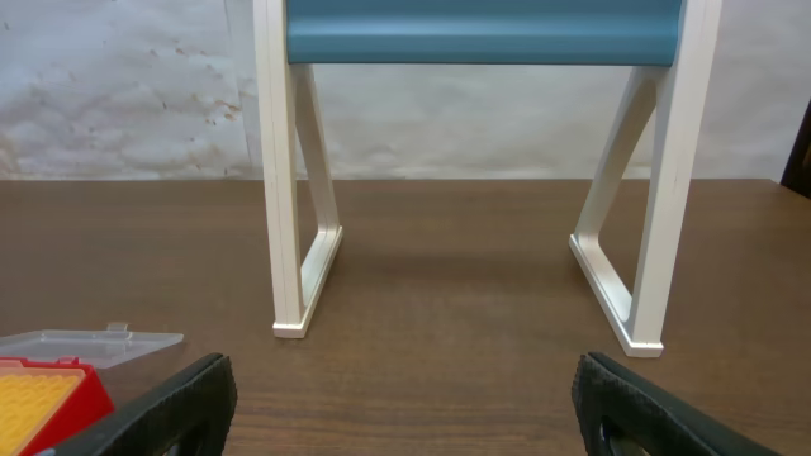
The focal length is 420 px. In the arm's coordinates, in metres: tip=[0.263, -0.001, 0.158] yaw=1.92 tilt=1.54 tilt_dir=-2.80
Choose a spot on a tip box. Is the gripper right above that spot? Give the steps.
Tip box: at (43, 398)
Going straight down, the gripper lands: below the image
Gap right in the image ≈ -0.200 m
Gap up in the image ≈ 0.077 m
Image right, in the arm's axes = (cos(yaw), sin(yaw)) = (cos(1.92), sin(1.92)) = (-0.342, 0.940)
Image up, in the arm's axes = (-sin(yaw), cos(yaw)) = (-0.940, -0.342)
Move = gap right · image right + gap up · image up = -0.200 · (-0.342, 0.940) + 0.077 · (-0.940, -0.342) = (-0.004, -0.214) m
New position = tip + move = (0.263, -0.001) + (-0.004, -0.214) = (0.259, -0.215) m
Length of the move = √((-0.004)² + (-0.214)²) = 0.214 m
Lined up (within 0.02 m)? 0.214 ≥ 0.02, so no
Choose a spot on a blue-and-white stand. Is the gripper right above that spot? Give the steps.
Blue-and-white stand: at (483, 33)
Going straight down, the gripper lands: below the image
Gap right in the image ≈ 0.048 m
Gap up in the image ≈ 0.226 m
Image right, in the arm's axes = (cos(yaw), sin(yaw)) = (cos(1.92), sin(1.92)) = (-0.342, 0.940)
Image up, in the arm's axes = (-sin(yaw), cos(yaw)) = (-0.940, -0.342)
Move = gap right · image right + gap up · image up = 0.048 · (-0.342, 0.940) + 0.226 · (-0.940, -0.342) = (-0.229, -0.032) m
New position = tip + move = (0.263, -0.001) + (-0.229, -0.032) = (0.034, -0.033) m
Length of the move = √((-0.229)² + (-0.032)²) = 0.231 m
Lined up (within 0.02 m)? 0.231 ≥ 0.02, so no
